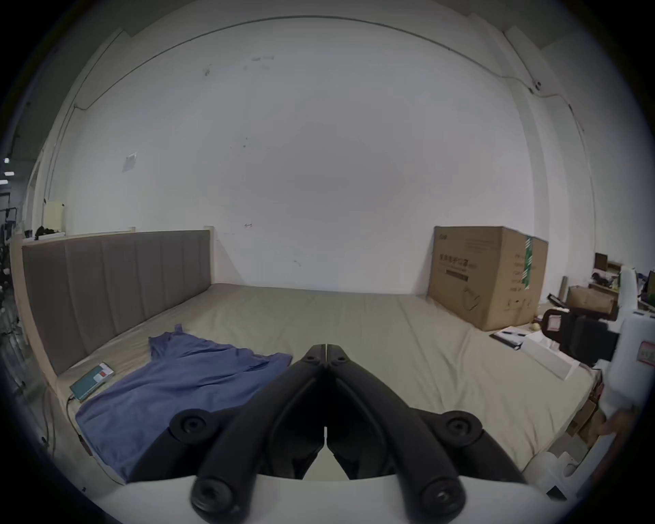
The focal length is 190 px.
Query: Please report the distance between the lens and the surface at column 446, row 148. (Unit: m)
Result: 1.079 m.
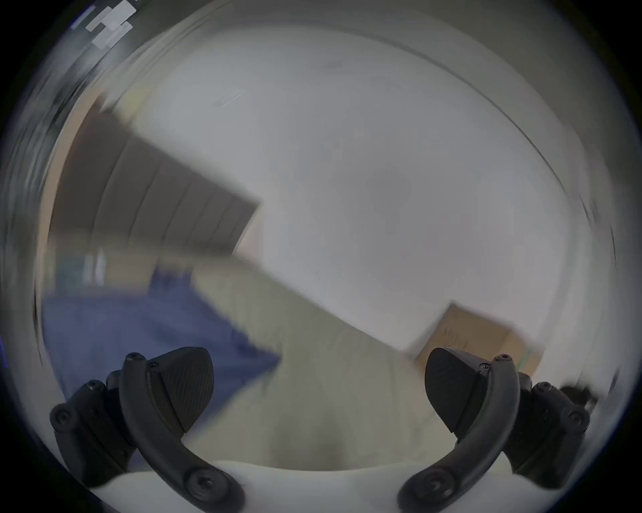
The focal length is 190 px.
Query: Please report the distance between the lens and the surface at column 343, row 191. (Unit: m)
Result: 1.180 m.
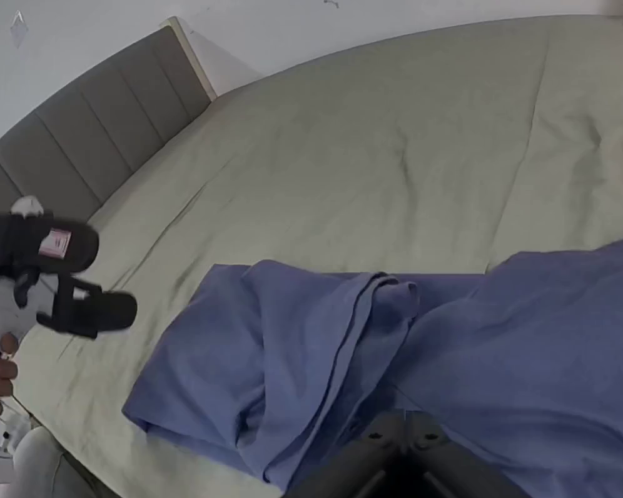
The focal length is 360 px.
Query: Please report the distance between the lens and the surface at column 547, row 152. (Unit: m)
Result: 0.296 m.
